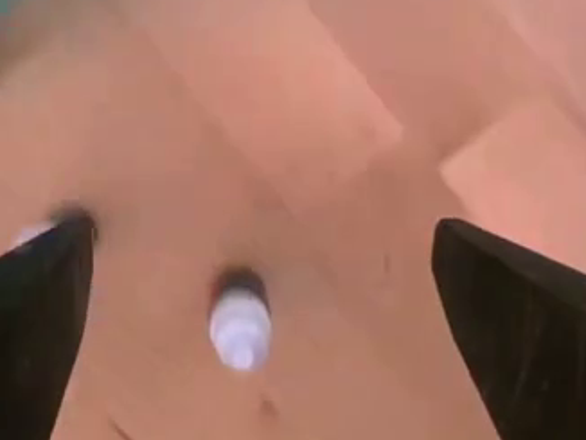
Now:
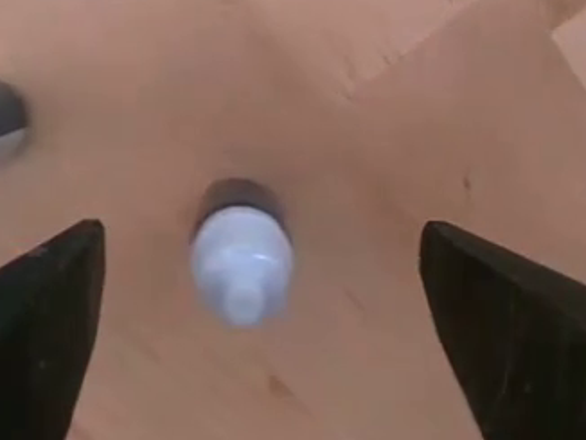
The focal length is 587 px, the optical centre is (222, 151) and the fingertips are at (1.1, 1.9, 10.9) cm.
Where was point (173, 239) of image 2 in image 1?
[193, 306]
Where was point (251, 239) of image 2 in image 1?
[246, 315]
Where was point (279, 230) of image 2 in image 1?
[262, 307]
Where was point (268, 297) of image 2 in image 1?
[257, 349]
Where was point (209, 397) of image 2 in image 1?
[221, 416]
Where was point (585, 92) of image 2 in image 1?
[463, 205]
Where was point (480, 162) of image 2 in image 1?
[397, 249]
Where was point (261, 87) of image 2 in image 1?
[249, 203]
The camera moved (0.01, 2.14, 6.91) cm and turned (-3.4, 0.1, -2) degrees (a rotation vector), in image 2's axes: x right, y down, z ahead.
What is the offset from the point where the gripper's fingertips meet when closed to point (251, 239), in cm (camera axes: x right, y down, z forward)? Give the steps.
Same point in image 1: (246, 315)
Lens distortion: small
Without the rotation = (246, 315) rotated by (3.4, -0.1, 2) degrees = (240, 279)
Shift in y = 279 - 239 = 40 px
Pixels from centre = 279 - 151 = 128 px
Depth = (focal length × move down - pixels from centre × move ahead) / shift = (587 × 2.14 - 128 × 6.91) / 40 = (1256.18 - 884.48) / 40 = 371.7 / 40 = 9.3 cm
Right of the camera = (x - centre x) × depth / focal length = (251 - 222) × 9.3 / 587 = 0.5 cm
Down from the camera = (y - centre y) × depth / focal length = (239 - 151) × 9.3 / 587 = 1.4 cm
Offset = (right, down, depth) - fingertips = (0.5, 1.4, 9.3) - (1.1, 1.9, 10.9) = (-0.6, -0.5, -1.6) cm
Would the fingertips close on that exact spot? yes
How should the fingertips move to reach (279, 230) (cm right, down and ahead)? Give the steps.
Same point in image 1: (262, 307)
Lens distortion: small
Without the rotation = (262, 307) rotated by (3.4, -0.1, 2) degrees = (256, 271)
Shift in y = 271 - 230 = 41 px
Pixels from centre = 271 - 151 = 120 px
Depth = (focal length × move down - pixels from centre × move ahead) / shift = (587 × 2.14 - 120 × 6.91) / 41 = (1256.18 - 829.2) / 41 = 426.98 / 41 = 10.4 cm
Right of the camera = (x - centre x) × depth / focal length = (279 - 222) × 10.4 / 587 = 1.0 cm
Down from the camera = (y - centre y) × depth / focal length = (230 - 151) × 10.4 / 587 = 1.4 cm
Offset = (right, down, depth) - fingertips = (1.0, 1.4, 10.4) - (1.1, 1.9, 10.9) = (-0.1, -0.5, -0.5) cm
Would the fingertips close on that exact spot? yes
